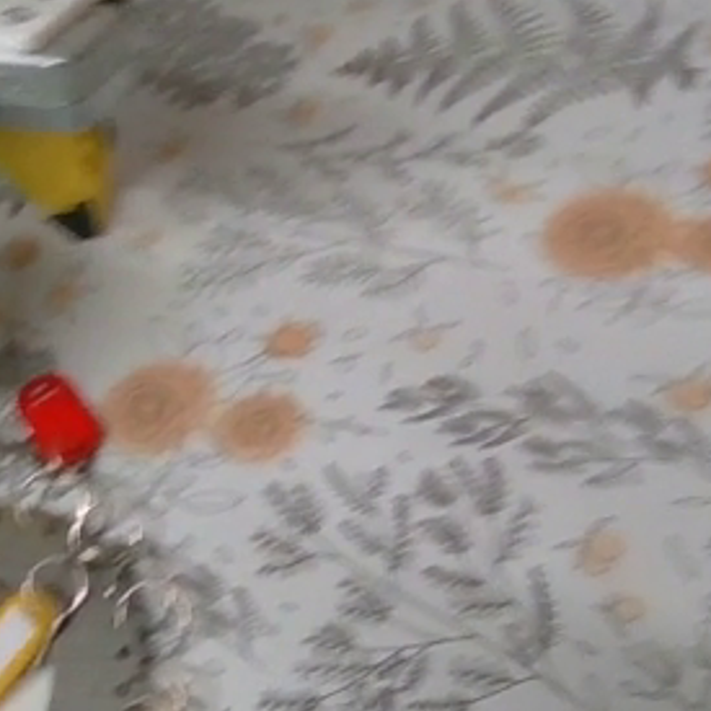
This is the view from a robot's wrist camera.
Moving sideways, through which edge could the red key seen at (x=63, y=425) leave the frame only after the longer trip: left or right?
(A) right (B) left
A
Pulling the red key seen at (x=63, y=425) toward the side edge of the photo it's closest to: left or right?
(A) right (B) left
B
